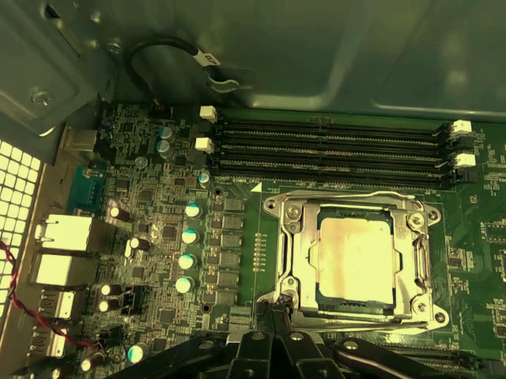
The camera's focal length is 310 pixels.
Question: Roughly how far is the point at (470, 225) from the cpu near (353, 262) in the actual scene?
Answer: 0.077 m.

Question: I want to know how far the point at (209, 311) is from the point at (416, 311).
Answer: 0.111 m.

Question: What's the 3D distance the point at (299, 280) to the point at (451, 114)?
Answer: 0.140 m.

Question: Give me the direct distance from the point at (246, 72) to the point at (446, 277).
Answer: 0.162 m.

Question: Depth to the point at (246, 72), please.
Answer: 0.176 m.

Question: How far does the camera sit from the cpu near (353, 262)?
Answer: 0.170 m.

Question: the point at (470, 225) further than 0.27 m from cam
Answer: No.

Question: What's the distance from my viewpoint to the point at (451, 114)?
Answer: 0.193 m.

